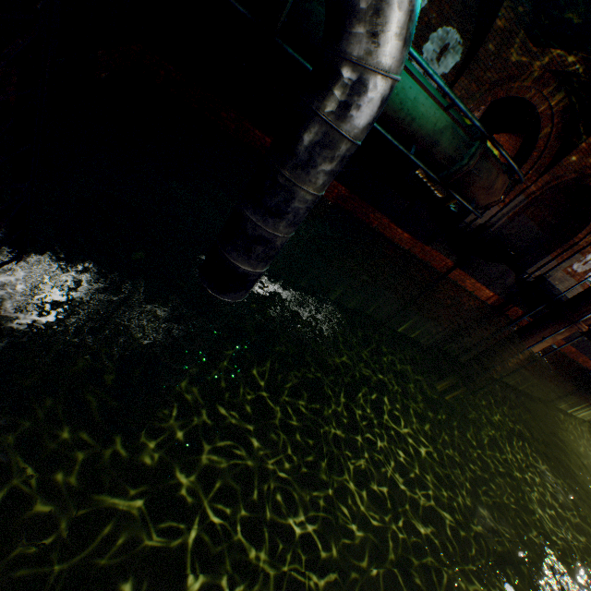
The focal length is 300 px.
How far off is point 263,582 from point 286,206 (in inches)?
244

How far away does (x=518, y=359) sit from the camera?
11.2 metres

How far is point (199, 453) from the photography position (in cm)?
605

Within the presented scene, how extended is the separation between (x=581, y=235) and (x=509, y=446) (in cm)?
1008

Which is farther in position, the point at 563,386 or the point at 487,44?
the point at 563,386

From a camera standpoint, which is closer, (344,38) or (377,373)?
(344,38)

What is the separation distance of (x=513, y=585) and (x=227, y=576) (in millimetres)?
8654

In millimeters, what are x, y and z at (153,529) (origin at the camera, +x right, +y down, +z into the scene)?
(-2299, 3797, 4793)

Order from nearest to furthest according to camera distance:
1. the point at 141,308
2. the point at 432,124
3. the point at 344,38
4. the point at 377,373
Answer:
the point at 344,38 → the point at 432,124 → the point at 141,308 → the point at 377,373

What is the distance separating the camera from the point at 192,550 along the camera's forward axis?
4863 millimetres

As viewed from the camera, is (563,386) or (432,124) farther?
(563,386)

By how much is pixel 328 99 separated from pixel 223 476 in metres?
6.66

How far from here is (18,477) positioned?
4.14m

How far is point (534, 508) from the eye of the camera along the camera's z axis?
38.0 feet

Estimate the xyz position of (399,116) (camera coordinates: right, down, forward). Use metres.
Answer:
(1.88, -3.23, 5.34)

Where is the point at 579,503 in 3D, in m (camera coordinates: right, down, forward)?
(13.87, 10.17, 14.44)

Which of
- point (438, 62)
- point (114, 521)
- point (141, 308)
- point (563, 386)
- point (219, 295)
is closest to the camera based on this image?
point (219, 295)

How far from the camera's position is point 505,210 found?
11.4 m

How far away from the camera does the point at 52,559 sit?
12.8 ft

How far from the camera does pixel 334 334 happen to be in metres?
10.7

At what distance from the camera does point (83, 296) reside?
7.77ft

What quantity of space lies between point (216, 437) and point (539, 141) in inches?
527

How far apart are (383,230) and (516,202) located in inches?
241
